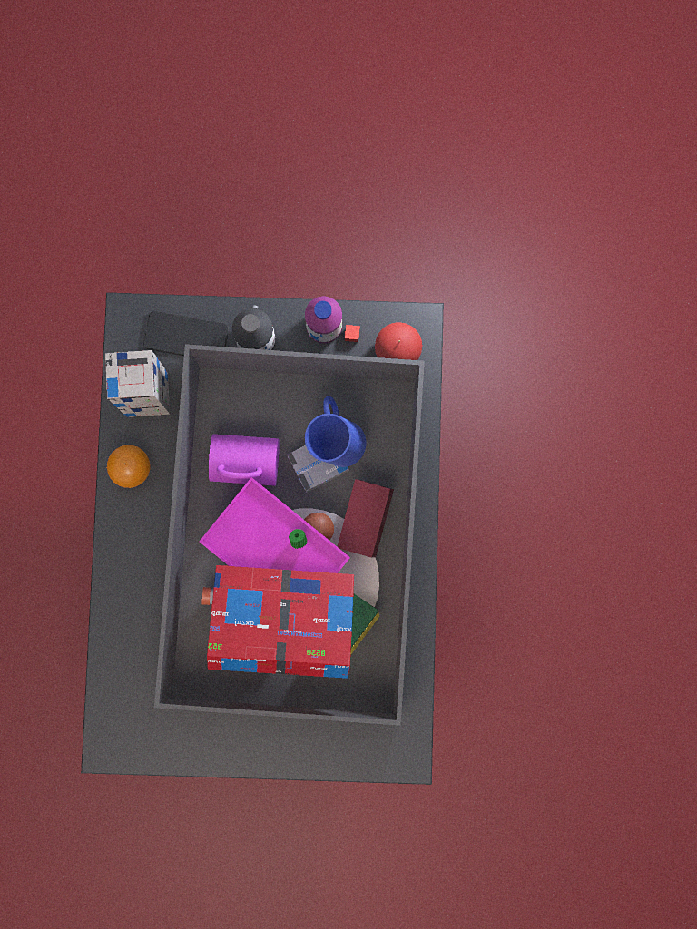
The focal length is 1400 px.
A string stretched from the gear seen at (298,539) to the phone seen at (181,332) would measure 1.5 feet.
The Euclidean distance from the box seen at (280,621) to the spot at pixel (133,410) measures 1.5 feet.
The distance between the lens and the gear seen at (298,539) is 7.6 feet.
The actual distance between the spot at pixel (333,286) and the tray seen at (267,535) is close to 3.2 feet.
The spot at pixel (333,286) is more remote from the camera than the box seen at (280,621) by 2.9 feet.
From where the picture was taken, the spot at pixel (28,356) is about 10.3 feet away.
